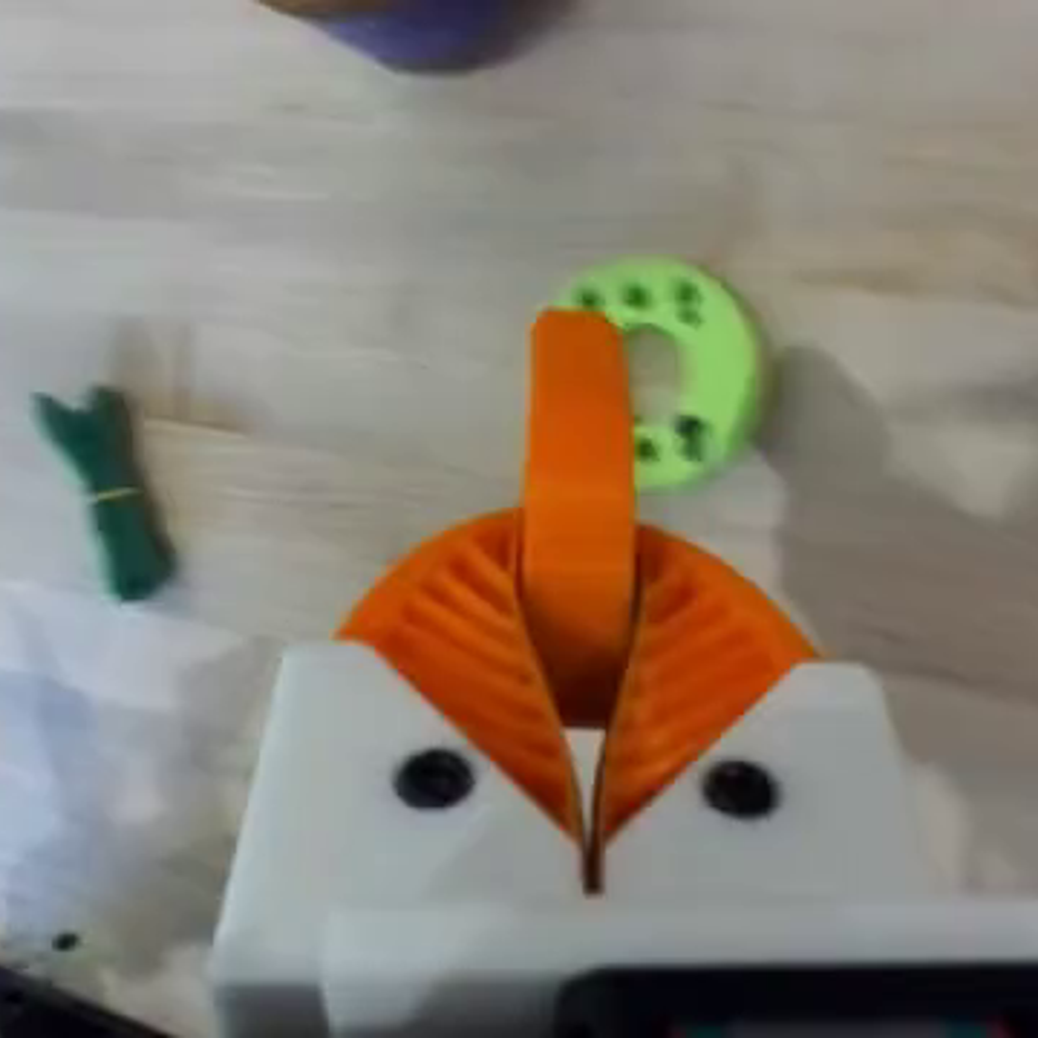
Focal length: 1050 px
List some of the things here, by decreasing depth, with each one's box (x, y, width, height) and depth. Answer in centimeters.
- green cable bundle: [35, 386, 141, 214]; 48.5 cm
- lime green ring: [554, 257, 210, 233]; 39.1 cm

